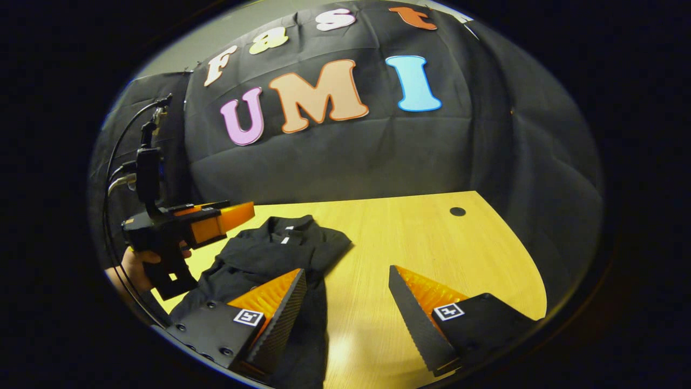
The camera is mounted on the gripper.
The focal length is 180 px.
Input: Of the two, pixel (463, 119) and pixel (375, 276), which is closest to the camera?
Output: pixel (375, 276)
Input: Give me the range from the camera to pixel (237, 102).
Output: about 0.595 m
Input: Say the depth of pixel (392, 210).
Output: about 0.569 m
Input: Less than 0.3 m from the camera: is that where pixel (215, 136) is? (Y/N)
Output: N
Input: Looking at this photo, what's the depth of pixel (358, 163)?
Output: about 0.660 m
